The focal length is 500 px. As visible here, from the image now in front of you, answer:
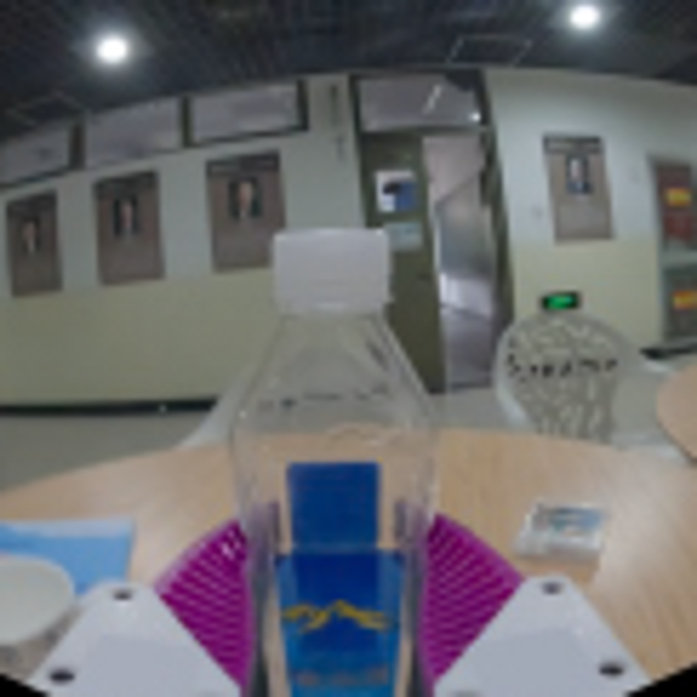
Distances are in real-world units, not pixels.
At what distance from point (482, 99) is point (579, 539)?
3.99 m

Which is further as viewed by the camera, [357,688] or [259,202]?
[259,202]

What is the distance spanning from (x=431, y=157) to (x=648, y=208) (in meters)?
2.09

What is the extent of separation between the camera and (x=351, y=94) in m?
3.63

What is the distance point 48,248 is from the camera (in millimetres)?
3494

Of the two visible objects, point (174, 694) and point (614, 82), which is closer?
point (174, 694)

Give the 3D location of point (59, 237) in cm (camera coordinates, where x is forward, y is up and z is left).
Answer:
(349.6, 87.3, 233.5)

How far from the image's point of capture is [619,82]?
12.050 ft

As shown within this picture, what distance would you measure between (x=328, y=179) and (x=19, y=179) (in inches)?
104.52

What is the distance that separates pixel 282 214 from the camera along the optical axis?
3722mm

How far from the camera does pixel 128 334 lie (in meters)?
3.66

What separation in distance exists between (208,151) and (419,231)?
180.4 centimetres

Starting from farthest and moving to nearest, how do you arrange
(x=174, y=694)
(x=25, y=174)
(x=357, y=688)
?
(x=25, y=174) > (x=357, y=688) > (x=174, y=694)

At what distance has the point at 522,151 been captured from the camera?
3.76 metres

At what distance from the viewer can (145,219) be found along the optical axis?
11.726 feet

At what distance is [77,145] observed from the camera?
11.223 ft

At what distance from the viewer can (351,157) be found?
372.4cm

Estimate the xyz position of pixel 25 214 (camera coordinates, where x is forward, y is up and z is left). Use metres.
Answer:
(3.431, 1.083, 2.695)

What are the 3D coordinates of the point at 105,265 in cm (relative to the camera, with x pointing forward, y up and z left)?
(357.4, 63.2, 190.9)

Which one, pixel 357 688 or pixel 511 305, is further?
pixel 511 305

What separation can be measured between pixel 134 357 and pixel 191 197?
4.356 ft

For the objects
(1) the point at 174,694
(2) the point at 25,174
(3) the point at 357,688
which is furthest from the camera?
(2) the point at 25,174

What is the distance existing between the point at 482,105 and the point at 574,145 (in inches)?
34.75
